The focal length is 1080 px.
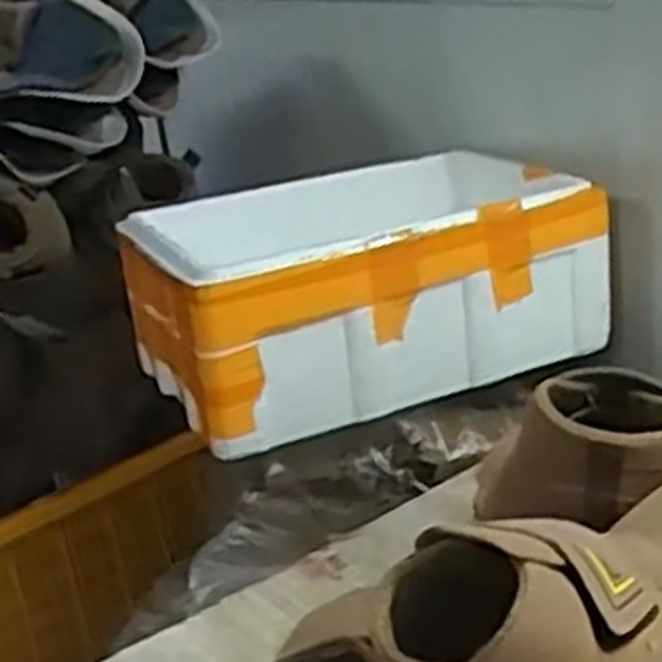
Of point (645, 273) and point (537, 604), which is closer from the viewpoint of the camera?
point (537, 604)

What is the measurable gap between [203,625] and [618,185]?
0.580 metres

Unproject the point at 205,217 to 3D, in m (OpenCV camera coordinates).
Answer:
(-0.129, -0.118, 1.117)

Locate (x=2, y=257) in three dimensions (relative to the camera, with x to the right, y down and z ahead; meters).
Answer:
(-0.343, -0.077, 1.143)

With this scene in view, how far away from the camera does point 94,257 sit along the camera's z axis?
4.423ft

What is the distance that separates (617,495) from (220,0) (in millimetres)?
1278

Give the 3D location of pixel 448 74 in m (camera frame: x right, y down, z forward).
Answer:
(0.160, -0.350, 1.463)

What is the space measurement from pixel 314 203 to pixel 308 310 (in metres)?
0.278

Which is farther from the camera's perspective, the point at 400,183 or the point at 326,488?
the point at 400,183

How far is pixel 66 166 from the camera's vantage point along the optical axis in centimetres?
121.1

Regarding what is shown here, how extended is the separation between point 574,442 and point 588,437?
0.011m

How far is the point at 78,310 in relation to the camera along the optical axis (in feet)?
4.687

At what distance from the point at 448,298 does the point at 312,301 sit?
0.134 metres

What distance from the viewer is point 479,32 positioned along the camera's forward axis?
1.319 m

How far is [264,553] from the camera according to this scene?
98.8 cm

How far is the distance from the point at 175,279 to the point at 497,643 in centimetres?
50.7

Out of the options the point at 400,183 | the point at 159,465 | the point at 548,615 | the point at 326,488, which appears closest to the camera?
the point at 548,615

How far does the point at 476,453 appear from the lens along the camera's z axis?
987 millimetres

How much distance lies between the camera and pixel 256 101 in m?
1.952

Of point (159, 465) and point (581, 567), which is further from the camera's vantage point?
point (159, 465)

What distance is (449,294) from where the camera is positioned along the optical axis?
96.3cm

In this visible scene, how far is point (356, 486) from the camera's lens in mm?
1002

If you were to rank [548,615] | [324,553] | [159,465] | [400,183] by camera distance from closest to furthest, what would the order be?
[548,615], [324,553], [400,183], [159,465]
